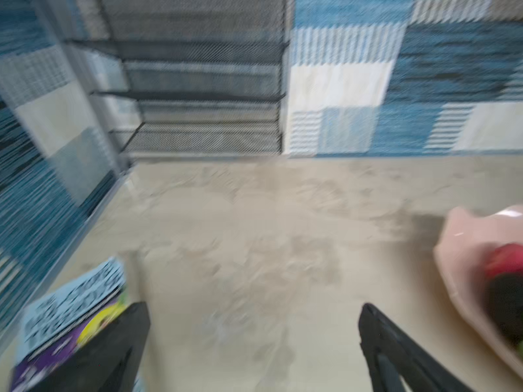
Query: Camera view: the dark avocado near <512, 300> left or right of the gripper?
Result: For the dark avocado near <512, 300>, it's right.
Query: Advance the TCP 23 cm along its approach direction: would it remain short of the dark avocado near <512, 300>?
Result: Nope.
